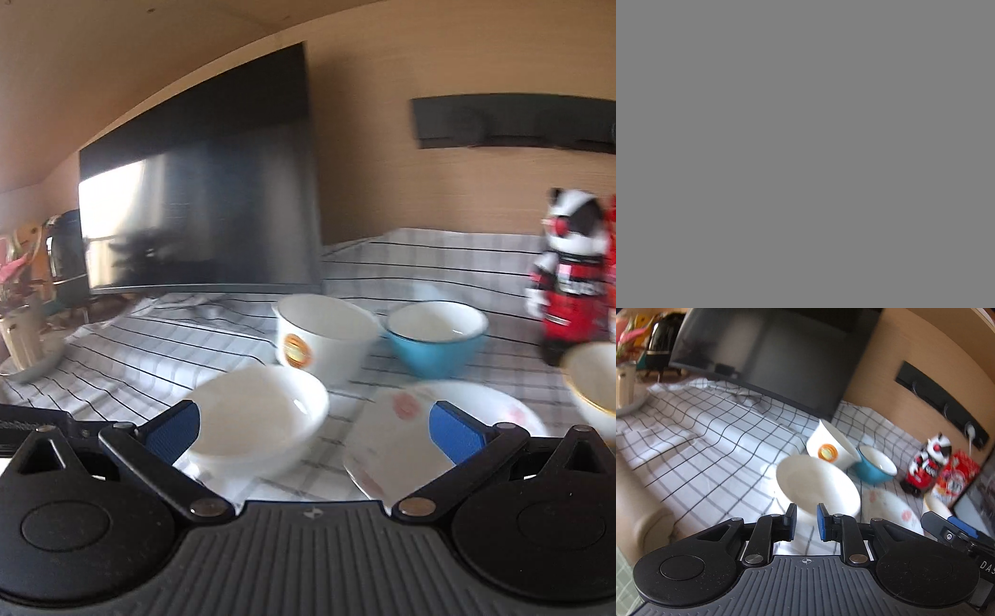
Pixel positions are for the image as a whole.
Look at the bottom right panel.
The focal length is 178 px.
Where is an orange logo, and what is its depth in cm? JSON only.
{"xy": [831, 447], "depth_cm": 39.3}
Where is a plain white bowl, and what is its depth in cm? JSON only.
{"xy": [817, 485], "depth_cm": 37.9}
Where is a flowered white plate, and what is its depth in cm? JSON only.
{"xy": [890, 509], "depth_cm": 41.0}
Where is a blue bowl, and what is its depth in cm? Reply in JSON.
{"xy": [873, 466], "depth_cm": 43.9}
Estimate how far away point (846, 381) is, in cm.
45.1
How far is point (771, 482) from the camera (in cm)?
34.5
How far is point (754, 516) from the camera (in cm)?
27.6
